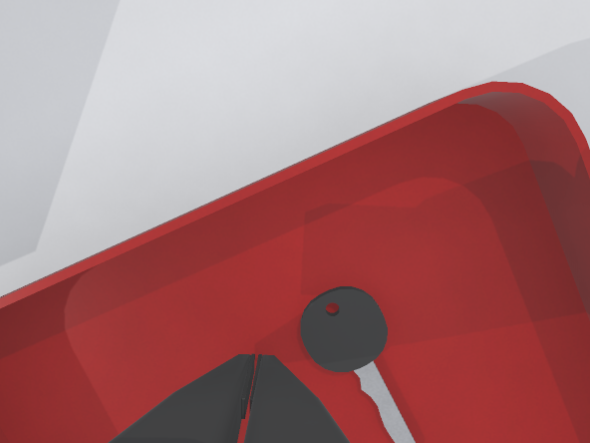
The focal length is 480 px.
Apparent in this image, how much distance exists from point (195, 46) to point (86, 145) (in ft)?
0.14

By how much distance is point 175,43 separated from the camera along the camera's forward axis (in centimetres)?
13.3

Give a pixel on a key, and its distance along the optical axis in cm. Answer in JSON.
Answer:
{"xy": [355, 349], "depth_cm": 13.8}

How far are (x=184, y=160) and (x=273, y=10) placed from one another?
0.05 meters

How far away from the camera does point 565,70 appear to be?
131 millimetres

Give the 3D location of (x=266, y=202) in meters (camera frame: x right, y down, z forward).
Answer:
(-0.008, -0.005, 0.135)

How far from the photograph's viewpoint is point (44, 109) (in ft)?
0.45

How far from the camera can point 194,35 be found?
0.13m

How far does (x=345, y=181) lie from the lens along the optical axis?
0.439 feet

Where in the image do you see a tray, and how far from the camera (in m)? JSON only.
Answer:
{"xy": [391, 221], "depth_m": 0.135}

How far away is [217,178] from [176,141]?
0.050 feet

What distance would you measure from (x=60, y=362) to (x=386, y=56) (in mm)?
129

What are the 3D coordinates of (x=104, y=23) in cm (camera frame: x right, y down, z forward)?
(-5.2, -5.4, 13.3)

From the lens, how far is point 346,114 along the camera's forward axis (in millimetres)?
134

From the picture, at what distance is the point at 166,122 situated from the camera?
5.36 inches

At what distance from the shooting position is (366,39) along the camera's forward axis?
0.430ft
